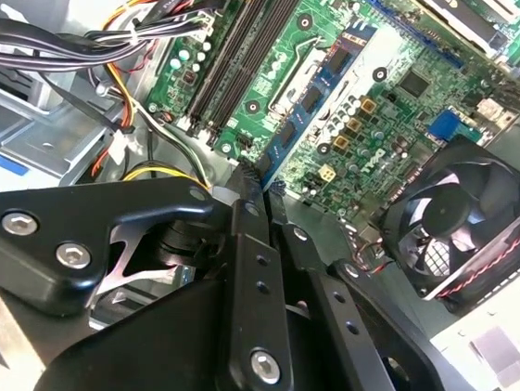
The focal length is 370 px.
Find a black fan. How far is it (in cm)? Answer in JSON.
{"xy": [459, 216], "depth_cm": 23.7}
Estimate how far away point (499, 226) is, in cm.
21.1
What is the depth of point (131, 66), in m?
0.302
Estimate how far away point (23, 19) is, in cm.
23.9
